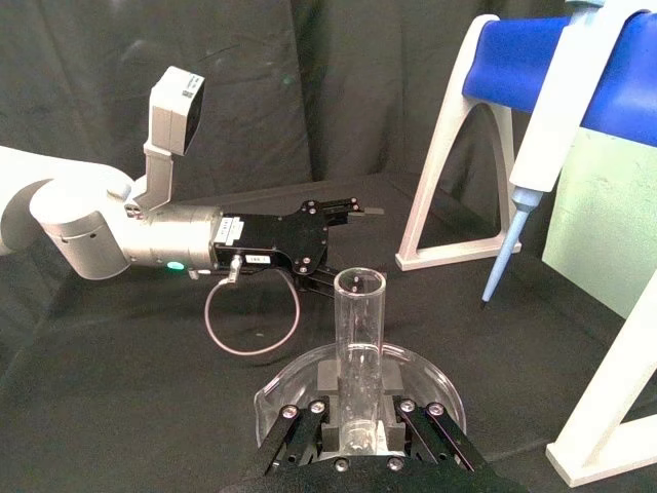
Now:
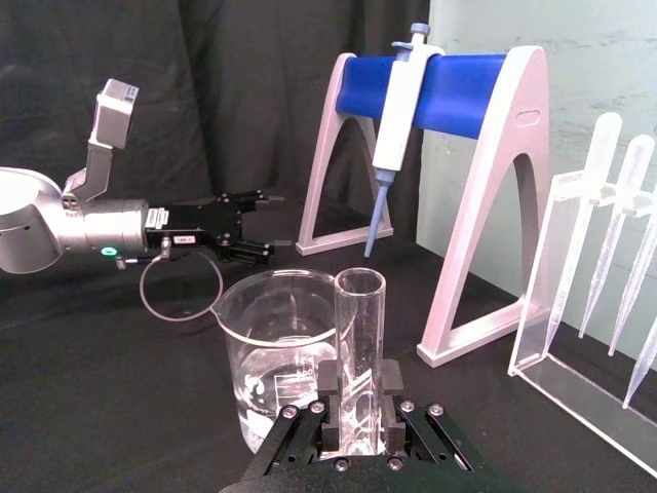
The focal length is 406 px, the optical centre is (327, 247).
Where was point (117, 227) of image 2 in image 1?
[183, 241]
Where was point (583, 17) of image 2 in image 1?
out of view
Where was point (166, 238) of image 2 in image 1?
[237, 257]
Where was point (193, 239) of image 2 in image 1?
[268, 260]
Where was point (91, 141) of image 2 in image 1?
[147, 146]
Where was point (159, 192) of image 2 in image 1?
[257, 176]
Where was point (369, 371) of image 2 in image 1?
moved
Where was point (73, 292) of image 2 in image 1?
[154, 289]
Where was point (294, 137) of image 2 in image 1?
[407, 117]
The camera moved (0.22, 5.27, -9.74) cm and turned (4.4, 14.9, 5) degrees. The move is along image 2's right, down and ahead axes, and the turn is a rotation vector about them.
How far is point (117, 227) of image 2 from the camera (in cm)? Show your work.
Same point in image 1: (183, 241)
Lens distortion: small
Without the rotation = (183, 241) rotated by (-4.4, -14.9, -5) degrees = (50, 293)
Shift in x = 50 - 117 = -67 px
Pixels from centre = 50 - 327 = -277 px
Depth = (focal length * move right - pixels from centre * move ahead) / shift = (406 * 0.22 - (-277) * (-9.74)) / (-67) = (89.32 - 2697.98) / (-67) = -2608.66 / (-67) = 38.9 cm
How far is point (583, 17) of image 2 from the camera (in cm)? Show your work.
Same point in image 1: out of view, so can't triangulate
Estimated depth: about 61.4 cm
